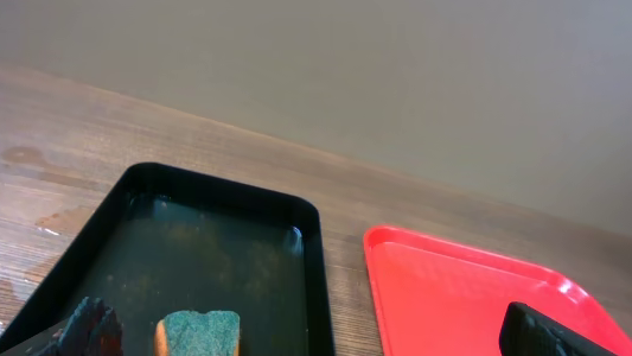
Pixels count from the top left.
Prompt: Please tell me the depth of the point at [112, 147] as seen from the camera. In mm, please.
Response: approximately 440 millimetres

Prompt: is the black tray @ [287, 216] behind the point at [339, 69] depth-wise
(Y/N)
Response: N

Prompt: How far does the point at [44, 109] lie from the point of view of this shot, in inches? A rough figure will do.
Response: approximately 18 inches

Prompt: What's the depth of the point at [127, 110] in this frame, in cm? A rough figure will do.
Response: approximately 53 centimetres

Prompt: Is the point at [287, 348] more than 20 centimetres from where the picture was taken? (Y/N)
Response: Y

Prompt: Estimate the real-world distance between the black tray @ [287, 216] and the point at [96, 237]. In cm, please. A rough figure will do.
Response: approximately 17 centimetres

